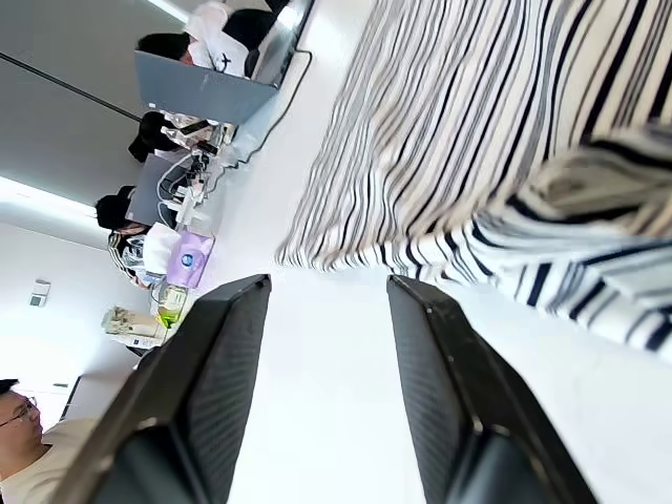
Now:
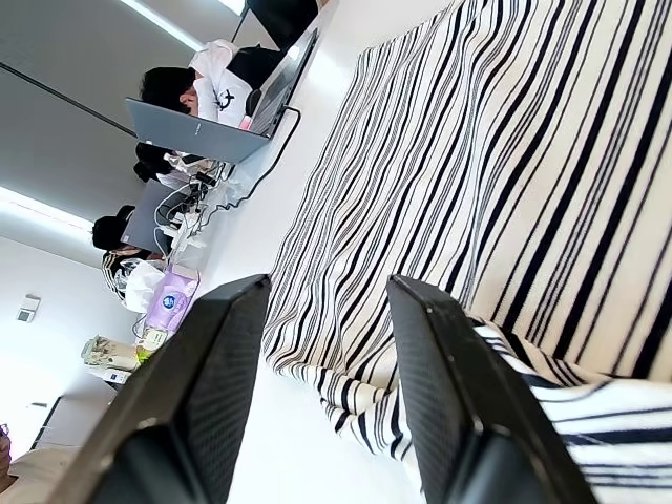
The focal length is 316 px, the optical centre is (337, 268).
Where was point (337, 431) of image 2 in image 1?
hidden
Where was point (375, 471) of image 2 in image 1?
hidden
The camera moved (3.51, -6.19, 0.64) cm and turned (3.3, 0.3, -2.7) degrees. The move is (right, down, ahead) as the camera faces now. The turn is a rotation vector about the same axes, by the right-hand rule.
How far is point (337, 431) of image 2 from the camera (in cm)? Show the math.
Match in image 1: hidden, so can't triangulate
Estimated depth ≈ 16.3 cm
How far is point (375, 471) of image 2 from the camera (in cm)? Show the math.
Match in image 1: hidden, so can't triangulate
Estimated depth ≈ 14.2 cm
